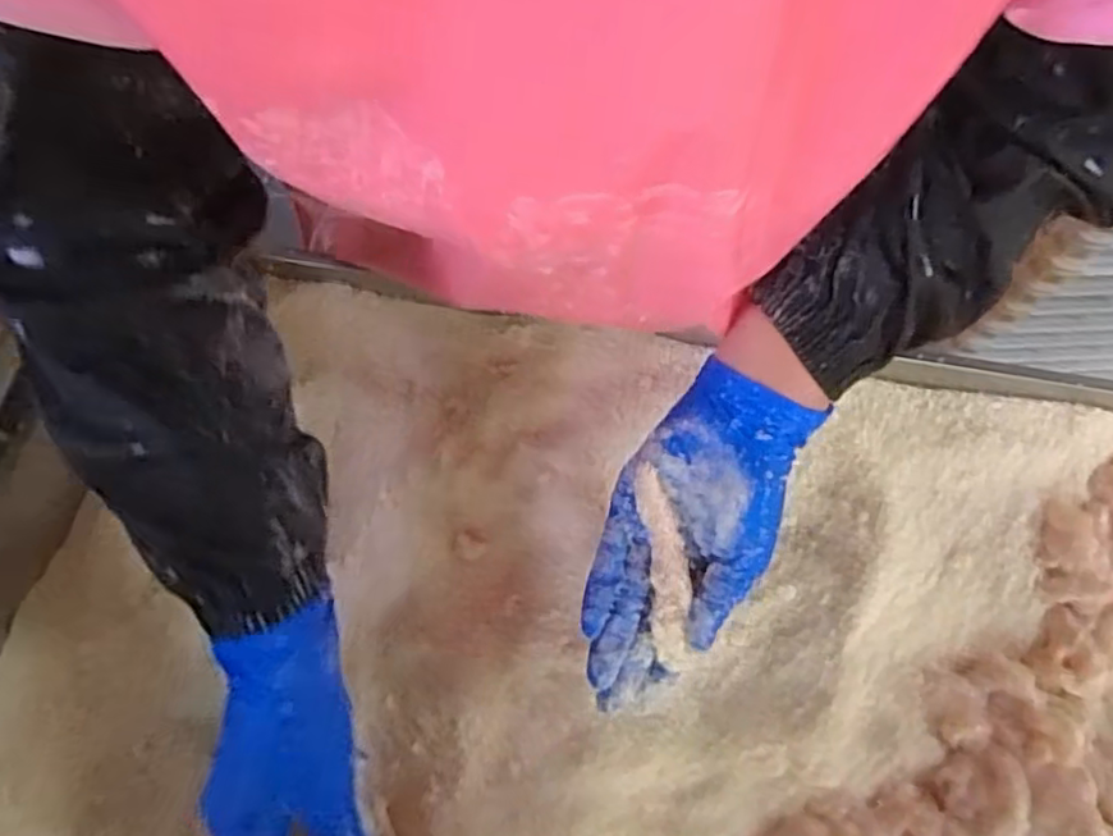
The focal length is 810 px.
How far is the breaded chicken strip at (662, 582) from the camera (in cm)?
41.2
